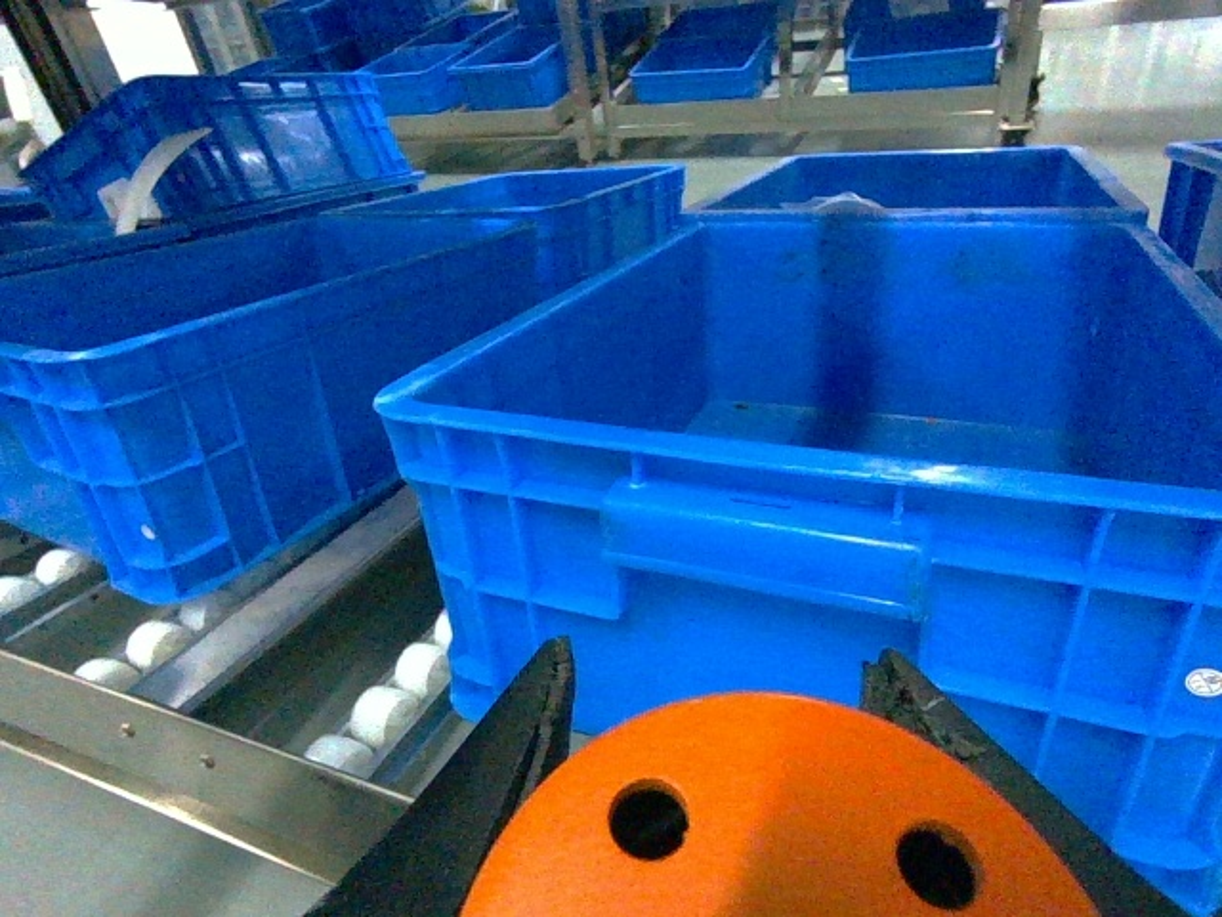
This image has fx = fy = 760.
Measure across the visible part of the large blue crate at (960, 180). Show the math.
Real size ≈ 39.4 cm
Endpoints: (760, 174), (1124, 186)
Size in pixels = sqrt((1124 - 760)^2 + (186 - 174)^2) = 364 px
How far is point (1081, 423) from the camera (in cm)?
57.5
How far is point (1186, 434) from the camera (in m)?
0.345
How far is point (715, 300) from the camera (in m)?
0.670
